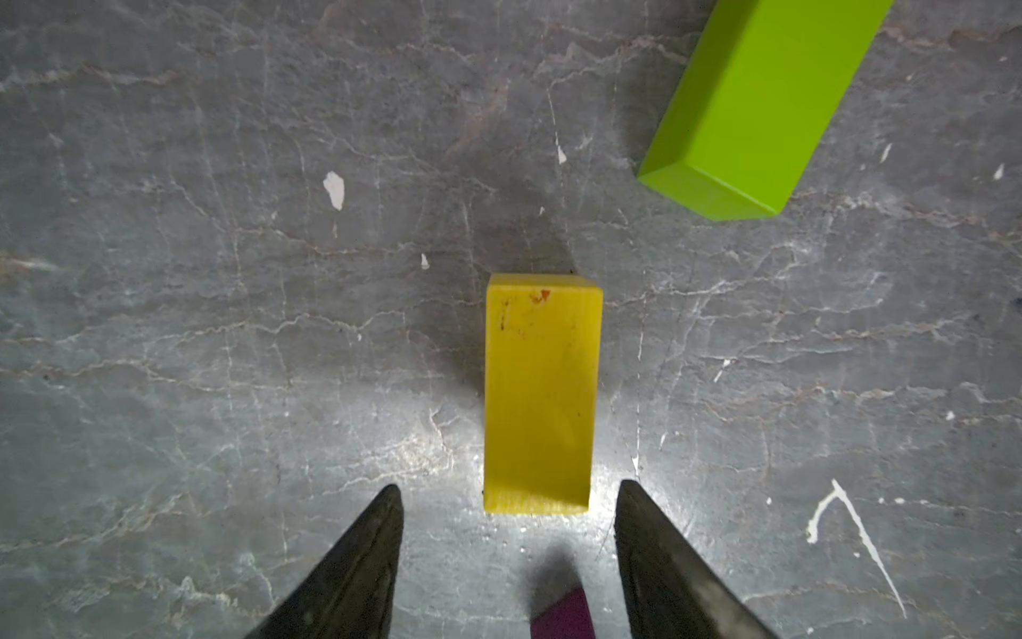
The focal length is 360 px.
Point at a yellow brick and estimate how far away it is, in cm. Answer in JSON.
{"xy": [544, 311], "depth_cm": 9.0}
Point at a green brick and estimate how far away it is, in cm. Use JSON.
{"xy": [779, 54], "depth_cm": 8.0}
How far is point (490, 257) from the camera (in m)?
0.116
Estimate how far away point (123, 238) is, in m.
0.112
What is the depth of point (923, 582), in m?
0.139
